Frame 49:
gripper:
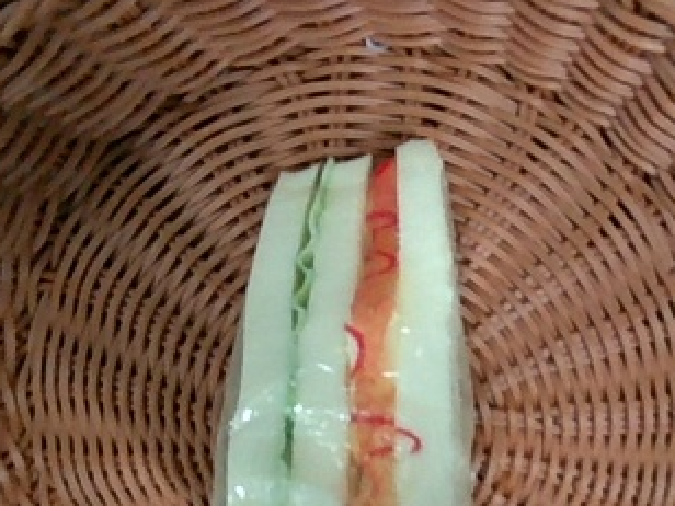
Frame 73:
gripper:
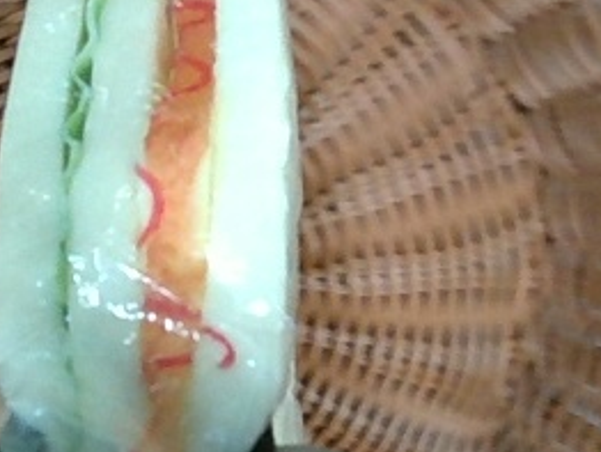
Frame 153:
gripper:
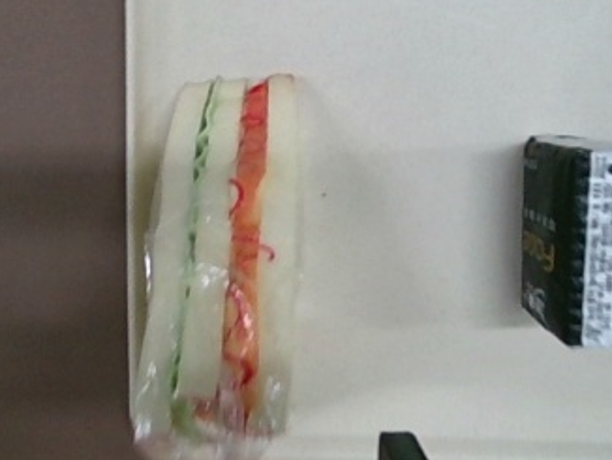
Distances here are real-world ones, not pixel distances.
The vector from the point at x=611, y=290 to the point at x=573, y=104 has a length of 8.4 cm.
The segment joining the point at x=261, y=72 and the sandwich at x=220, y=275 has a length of 10.1 cm.
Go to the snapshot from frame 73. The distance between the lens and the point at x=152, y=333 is 13.1 cm.
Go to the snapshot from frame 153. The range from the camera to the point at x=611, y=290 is 26.8 cm.
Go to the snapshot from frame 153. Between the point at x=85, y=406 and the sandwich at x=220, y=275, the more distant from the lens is the point at x=85, y=406.
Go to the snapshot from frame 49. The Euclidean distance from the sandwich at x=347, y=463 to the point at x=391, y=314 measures 3.7 cm.
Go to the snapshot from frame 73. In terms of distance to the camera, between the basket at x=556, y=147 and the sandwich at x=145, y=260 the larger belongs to the basket.
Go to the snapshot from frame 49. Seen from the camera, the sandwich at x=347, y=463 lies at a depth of 17.2 cm.
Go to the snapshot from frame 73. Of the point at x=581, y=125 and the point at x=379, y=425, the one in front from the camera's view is the point at x=581, y=125.
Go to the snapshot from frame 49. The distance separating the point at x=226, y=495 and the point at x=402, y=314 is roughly 5.5 cm.
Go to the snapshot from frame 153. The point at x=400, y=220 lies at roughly 31.6 cm from the camera.
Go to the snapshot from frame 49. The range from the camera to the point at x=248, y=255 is 25.6 cm.
